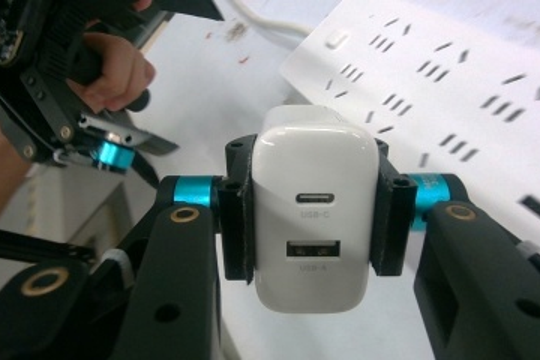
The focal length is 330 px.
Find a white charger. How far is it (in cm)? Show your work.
Location: (315, 153)
Endpoints: (255, 209), (372, 209)
Apparent span = 372 − 255 = 117 px
True span ≈ 3.3 cm
Depth = focal length × true span / apparent span = 330 × 3.3 / 117 = 9.3 cm
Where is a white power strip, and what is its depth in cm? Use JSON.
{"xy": [477, 107], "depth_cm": 15.1}
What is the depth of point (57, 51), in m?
0.170
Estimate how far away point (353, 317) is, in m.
0.174
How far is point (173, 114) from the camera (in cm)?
36.9
